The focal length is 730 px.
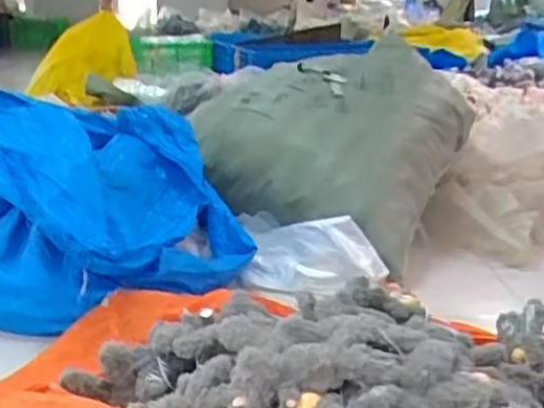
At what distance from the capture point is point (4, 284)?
5.435 ft

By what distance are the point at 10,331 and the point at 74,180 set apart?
39.9cm

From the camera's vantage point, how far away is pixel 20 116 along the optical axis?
1811 mm

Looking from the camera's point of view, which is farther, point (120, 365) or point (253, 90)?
point (253, 90)

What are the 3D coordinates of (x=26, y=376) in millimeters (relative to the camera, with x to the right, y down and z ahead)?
(-522, 366, 1529)

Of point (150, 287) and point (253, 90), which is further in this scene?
point (253, 90)

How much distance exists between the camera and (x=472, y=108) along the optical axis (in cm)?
258.1

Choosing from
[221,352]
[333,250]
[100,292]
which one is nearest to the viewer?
[221,352]

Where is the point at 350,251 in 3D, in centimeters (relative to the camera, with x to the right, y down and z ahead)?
(20.7, 12.5, 192.1)

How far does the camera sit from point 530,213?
2262mm

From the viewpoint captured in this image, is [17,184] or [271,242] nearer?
[17,184]

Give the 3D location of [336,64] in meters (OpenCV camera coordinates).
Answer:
(0.184, -0.400, 2.100)

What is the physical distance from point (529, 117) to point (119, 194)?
1678mm

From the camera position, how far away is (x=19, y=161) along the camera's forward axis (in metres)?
1.659

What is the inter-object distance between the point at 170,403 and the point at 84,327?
509mm

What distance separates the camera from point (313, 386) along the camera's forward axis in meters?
0.988

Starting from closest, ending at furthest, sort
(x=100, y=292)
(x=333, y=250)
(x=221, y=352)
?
(x=221, y=352) → (x=100, y=292) → (x=333, y=250)

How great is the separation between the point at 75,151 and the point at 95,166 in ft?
0.206

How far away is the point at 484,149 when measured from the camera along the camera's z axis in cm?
251.0

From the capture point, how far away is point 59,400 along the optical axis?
1.048m

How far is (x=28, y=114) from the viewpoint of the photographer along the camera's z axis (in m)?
1.834

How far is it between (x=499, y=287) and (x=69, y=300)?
1.117m

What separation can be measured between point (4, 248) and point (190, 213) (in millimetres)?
454
